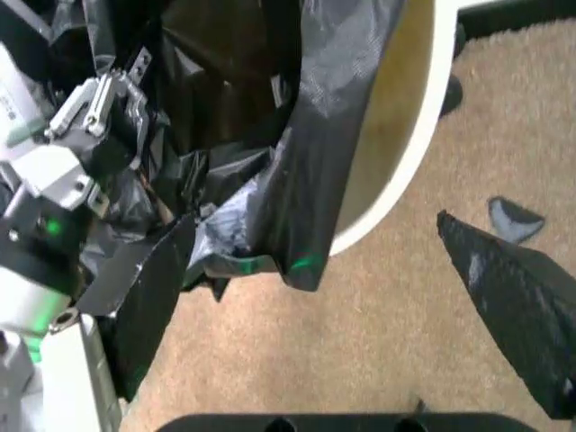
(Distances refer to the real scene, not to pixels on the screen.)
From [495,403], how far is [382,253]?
0.21 metres

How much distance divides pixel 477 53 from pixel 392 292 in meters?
0.35

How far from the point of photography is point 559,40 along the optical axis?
0.46m

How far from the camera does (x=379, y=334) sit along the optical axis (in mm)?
450

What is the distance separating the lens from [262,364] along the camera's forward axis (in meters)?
0.53

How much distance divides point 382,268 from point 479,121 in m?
0.24

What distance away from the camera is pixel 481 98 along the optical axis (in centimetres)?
48.6

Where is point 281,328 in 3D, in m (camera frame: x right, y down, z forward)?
(-0.006, 0.150, 0.528)

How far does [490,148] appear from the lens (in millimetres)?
458

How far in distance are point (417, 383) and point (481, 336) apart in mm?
99

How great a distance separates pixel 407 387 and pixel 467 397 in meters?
0.07

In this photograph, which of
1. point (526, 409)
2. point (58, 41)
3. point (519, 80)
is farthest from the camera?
point (58, 41)

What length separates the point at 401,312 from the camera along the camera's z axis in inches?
17.52

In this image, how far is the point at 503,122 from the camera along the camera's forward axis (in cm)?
46.0

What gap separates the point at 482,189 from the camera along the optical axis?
447mm

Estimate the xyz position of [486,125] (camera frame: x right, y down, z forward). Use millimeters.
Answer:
(331, -113, 470)

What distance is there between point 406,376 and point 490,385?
0.10m

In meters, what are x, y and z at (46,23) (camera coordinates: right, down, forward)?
(-0.775, -0.473, 0.941)

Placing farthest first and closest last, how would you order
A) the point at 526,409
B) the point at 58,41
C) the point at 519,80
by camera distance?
the point at 58,41 > the point at 519,80 > the point at 526,409

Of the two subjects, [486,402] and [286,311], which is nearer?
[486,402]

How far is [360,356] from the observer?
0.45 metres

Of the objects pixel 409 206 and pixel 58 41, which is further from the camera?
pixel 58 41
